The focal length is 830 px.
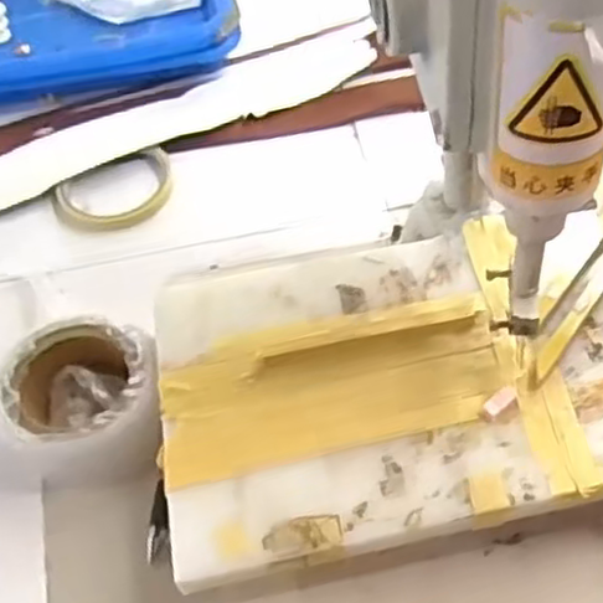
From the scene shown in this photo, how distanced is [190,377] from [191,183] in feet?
0.747

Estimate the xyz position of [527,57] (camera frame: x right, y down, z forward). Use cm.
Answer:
(8.6, -9.1, 31.6)

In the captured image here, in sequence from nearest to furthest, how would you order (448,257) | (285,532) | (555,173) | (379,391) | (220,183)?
(555,173) → (285,532) → (379,391) → (448,257) → (220,183)

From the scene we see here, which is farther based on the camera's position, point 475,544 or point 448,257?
point 448,257

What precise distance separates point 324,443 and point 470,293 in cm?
13.7

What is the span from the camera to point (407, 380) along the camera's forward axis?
19.05 inches

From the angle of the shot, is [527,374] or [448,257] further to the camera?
[448,257]

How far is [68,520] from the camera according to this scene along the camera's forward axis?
20.63 inches

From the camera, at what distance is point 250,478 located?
0.462 meters

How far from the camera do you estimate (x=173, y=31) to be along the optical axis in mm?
756

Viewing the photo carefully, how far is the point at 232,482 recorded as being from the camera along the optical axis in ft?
1.516

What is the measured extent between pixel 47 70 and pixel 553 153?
0.520 metres

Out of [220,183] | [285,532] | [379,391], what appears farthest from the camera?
[220,183]

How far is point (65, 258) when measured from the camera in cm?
65.6

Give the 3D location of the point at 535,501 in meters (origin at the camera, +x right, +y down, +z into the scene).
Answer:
(0.127, 0.109, 0.429)

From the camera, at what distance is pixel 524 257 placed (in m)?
0.427

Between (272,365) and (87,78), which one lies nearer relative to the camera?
(272,365)

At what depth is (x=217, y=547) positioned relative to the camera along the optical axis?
0.441m

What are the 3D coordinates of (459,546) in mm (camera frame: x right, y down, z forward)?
(95, 149, 482)

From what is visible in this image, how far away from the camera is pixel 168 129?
2.314ft

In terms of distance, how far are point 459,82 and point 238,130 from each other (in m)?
0.392

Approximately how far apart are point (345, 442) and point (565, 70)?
0.241 meters

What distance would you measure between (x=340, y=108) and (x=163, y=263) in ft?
0.646
